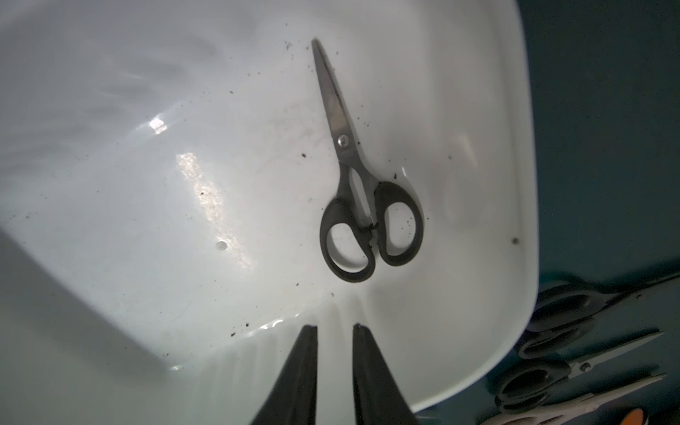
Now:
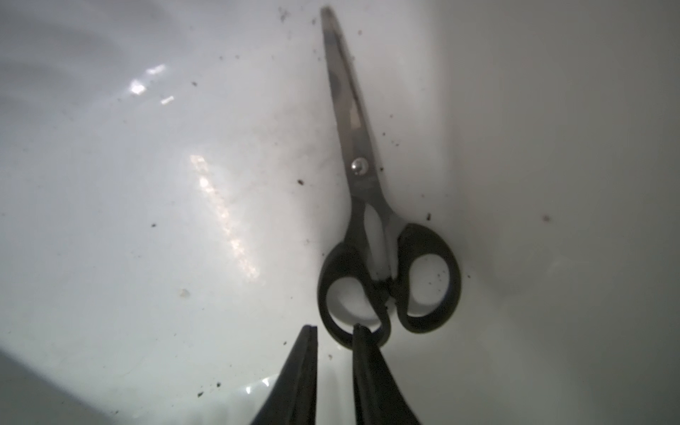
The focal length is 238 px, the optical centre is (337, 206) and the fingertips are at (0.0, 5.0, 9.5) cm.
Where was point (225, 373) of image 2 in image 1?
[252, 314]
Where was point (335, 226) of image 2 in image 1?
[329, 186]
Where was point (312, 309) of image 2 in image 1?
[317, 253]
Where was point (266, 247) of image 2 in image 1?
[280, 206]
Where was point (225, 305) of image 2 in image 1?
[251, 255]
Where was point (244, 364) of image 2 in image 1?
[267, 305]
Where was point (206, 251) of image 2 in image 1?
[237, 212]
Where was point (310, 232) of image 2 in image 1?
[312, 191]
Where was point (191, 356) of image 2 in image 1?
[226, 300]
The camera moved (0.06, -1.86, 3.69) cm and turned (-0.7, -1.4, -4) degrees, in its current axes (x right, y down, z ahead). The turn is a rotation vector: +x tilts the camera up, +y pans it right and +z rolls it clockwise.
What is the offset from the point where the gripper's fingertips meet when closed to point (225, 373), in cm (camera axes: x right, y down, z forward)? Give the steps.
Same point in image 1: (252, 314)
Lens distortion: small
Corrected for the turn = (252, 314) rotated by (0.7, 1.4, 4) degrees = (252, 304)
Disparity in y = 304 - 373 = -69 px
Pixels from centre = 304 - 206 = 98 px
Depth = (focal length * move down - pixels from centre * move ahead) / disparity = (238 * (-1.86) - 98 * 3.69) / (-69) = (-442.68 - 361.62) / (-69) = -804.3 / (-69) = 11.7 cm
Right of the camera ≈ -5.5 cm
Down from the camera ≈ 7.7 cm
Offset = (right, down, depth) - fingertips = (-5.5, 7.7, 11.7) - (0.0, 5.0, 9.5) = (-5.5, 2.7, 2.2) cm
Would closing now pinch that exact spot? no
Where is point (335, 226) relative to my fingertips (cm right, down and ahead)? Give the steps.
Same point in image 1: (329, 186)
Lens distortion: small
Corrected for the turn = (329, 186) rotated by (0.7, 1.4, 4) degrees = (336, 183)
Disparity in y = 183 - 226 = -43 px
Pixels from centre = 183 - 206 = -23 px
Depth = (focal length * move down - pixels from centre * move ahead) / disparity = (238 * (-1.86) - (-23) * 3.69) / (-43) = (-442.68 - (-84.87)) / (-43) = -357.81 / (-43) = 8.3 cm
Right of the camera = (x - centre x) * depth / focal length = (335 - 337) * 8.3 / 238 = -0.1 cm
Down from the camera = (y - centre y) * depth / focal length = (226 - 206) * 8.3 / 238 = 0.7 cm
Offset = (right, down, depth) - fingertips = (-0.1, 0.7, 8.3) - (0.0, 5.0, 9.5) = (-0.1, -4.3, -1.2) cm
Would closing now pinch that exact spot? no
